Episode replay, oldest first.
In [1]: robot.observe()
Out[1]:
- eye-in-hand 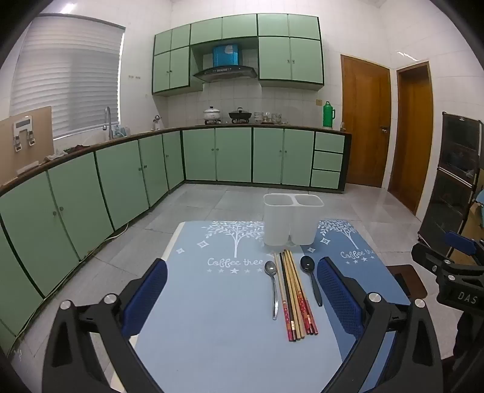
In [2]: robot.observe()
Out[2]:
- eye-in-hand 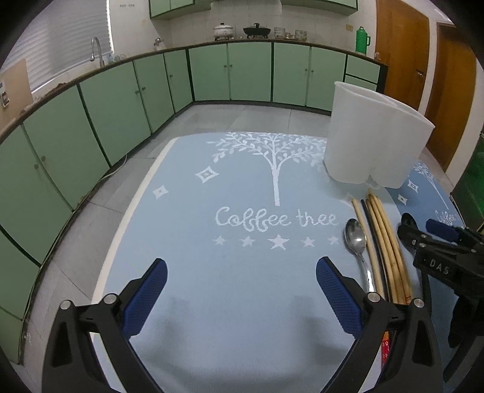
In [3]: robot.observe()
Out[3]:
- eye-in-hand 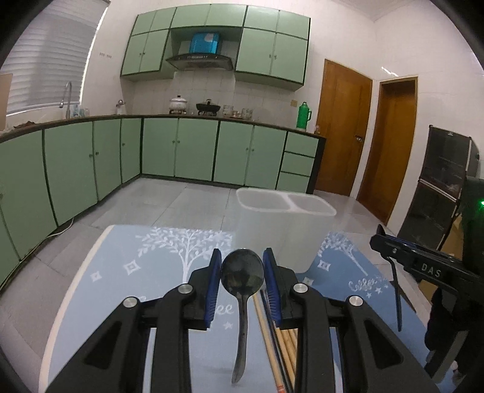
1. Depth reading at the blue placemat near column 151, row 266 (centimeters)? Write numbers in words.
twenty-six centimetres
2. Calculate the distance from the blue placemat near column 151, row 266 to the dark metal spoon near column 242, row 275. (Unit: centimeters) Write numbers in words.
twenty-two centimetres
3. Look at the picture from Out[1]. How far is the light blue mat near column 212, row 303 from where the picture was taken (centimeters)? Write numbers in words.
thirty-two centimetres
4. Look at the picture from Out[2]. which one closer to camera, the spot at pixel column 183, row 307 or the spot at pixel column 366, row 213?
the spot at pixel column 183, row 307
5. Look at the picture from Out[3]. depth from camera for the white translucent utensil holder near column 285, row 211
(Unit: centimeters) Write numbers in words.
twenty-three centimetres
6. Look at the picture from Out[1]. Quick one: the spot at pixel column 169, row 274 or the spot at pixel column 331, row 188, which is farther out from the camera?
the spot at pixel column 331, row 188
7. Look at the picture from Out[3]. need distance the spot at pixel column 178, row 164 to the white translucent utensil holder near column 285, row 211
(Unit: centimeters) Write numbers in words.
two hundred one centimetres
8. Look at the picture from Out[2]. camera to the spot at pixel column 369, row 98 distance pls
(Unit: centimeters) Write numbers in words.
thirteen centimetres
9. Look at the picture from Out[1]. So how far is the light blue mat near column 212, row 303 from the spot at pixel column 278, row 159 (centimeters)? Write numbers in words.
two hundred one centimetres
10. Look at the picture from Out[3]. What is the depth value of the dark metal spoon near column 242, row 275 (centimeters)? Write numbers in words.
ten centimetres
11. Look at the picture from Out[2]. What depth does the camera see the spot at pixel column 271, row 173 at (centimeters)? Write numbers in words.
twenty-four centimetres
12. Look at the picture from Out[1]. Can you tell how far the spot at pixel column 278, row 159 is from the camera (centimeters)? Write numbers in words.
two hundred thirteen centimetres
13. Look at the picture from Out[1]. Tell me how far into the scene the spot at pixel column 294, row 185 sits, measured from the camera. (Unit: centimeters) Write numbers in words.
two hundred twenty-three centimetres
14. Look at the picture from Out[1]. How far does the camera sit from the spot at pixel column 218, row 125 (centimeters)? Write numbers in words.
two hundred ten centimetres
